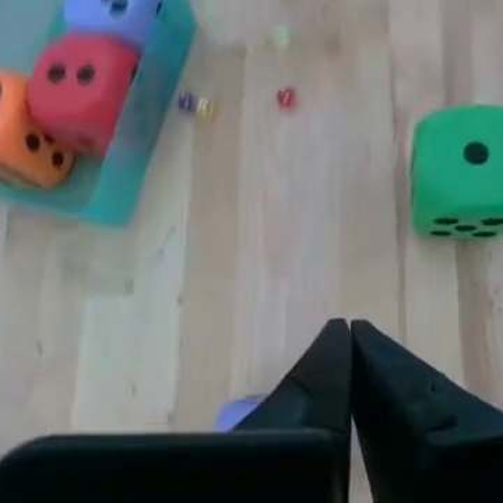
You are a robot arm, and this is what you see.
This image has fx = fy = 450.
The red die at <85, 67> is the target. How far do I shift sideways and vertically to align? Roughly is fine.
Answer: left: 19 cm, up: 8 cm
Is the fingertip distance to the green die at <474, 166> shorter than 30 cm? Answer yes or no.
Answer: yes
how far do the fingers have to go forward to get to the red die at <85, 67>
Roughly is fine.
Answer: 30 cm
